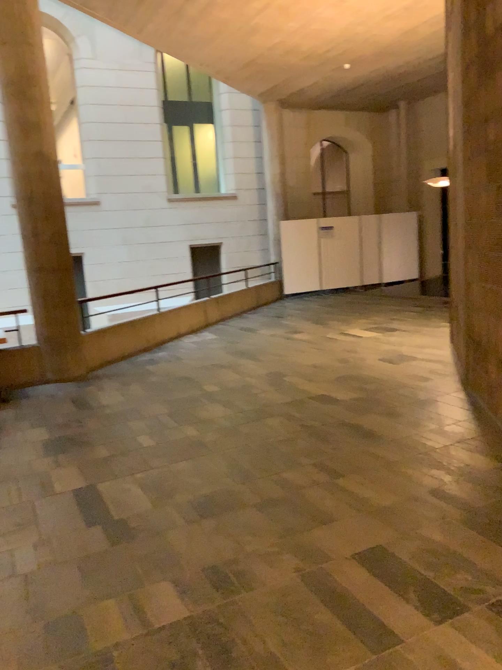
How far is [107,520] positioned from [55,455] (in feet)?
4.36

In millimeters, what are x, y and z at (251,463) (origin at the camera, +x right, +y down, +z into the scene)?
(-7, 924, 3957)

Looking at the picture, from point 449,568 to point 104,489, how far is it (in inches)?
86.7

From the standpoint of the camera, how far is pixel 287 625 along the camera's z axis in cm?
228

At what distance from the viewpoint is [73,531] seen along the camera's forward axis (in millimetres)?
3188

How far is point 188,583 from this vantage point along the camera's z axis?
2.60 metres

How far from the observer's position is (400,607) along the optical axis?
7.68ft

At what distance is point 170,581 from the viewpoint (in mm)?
2635

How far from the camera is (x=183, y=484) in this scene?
145 inches

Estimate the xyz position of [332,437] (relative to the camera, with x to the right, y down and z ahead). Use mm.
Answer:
(624, 810, 4340)

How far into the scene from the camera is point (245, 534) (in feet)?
9.84

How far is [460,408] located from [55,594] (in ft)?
11.2

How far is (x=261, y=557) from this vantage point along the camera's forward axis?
277 centimetres

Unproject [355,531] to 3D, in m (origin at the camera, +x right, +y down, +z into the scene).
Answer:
(0.55, 1.05, 2.95)

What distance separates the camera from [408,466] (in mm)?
3697
